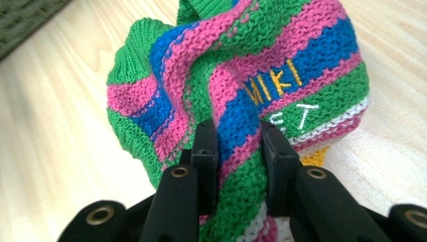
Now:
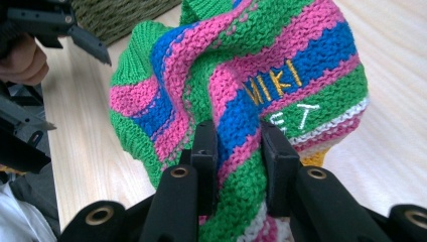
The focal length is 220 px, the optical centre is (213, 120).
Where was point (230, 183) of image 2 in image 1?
moved
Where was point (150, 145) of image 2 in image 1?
moved
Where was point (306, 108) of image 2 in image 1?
moved
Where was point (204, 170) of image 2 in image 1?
on the gripper
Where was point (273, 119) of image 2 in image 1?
moved
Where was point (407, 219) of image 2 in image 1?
on the gripper
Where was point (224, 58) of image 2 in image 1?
moved
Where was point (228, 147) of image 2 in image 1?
moved
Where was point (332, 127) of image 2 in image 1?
moved
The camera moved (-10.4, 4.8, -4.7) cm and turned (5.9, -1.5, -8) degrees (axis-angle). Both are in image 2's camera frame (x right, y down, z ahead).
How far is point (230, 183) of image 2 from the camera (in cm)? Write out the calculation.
In image 1: it moved, so can't triangulate
Depth ≈ 7.3 cm
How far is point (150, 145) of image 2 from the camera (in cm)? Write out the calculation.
In image 1: it moved, so can't triangulate
Depth ≈ 10.6 cm
